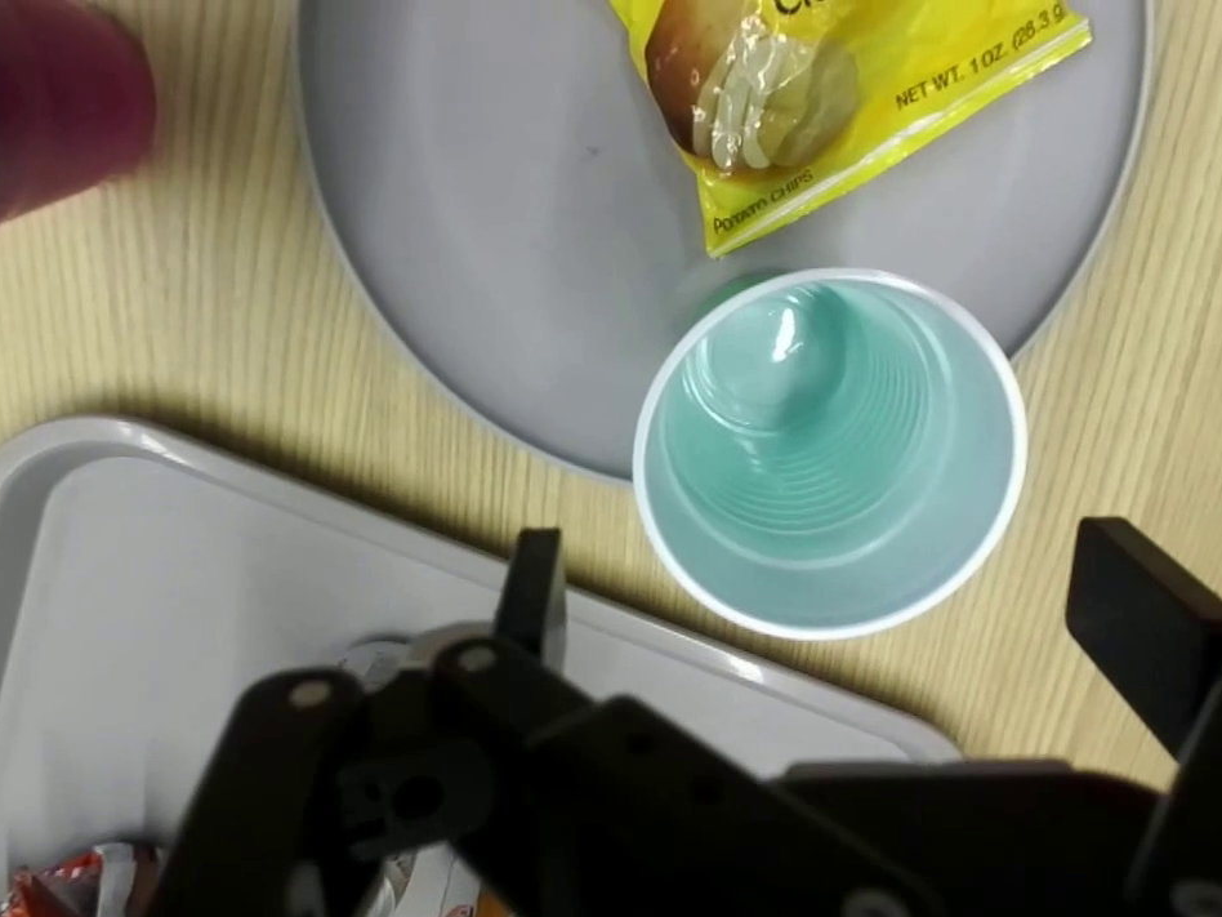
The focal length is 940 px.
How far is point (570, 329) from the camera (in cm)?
32.7
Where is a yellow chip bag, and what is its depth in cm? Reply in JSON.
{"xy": [807, 88], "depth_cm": 27.4}
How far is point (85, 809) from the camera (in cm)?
39.2
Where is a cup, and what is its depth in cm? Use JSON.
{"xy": [830, 446], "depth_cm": 31.2}
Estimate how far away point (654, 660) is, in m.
0.373
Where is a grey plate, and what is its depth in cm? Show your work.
Position in the image: (498, 169)
Endpoints: (338, 239), (1095, 239)
Apparent span = 1095 − 338 = 757 px
Real span ≈ 25.0 cm
Distance from the camera = focal length × real span / apparent span = 940 × 25.0 / 757 = 31.0 cm
